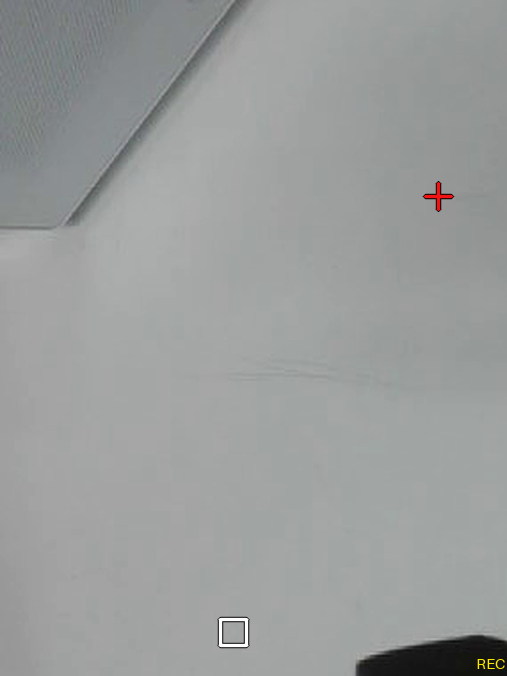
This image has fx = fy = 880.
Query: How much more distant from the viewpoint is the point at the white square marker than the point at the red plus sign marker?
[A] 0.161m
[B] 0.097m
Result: [B]
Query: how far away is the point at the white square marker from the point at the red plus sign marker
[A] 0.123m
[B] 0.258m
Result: [B]
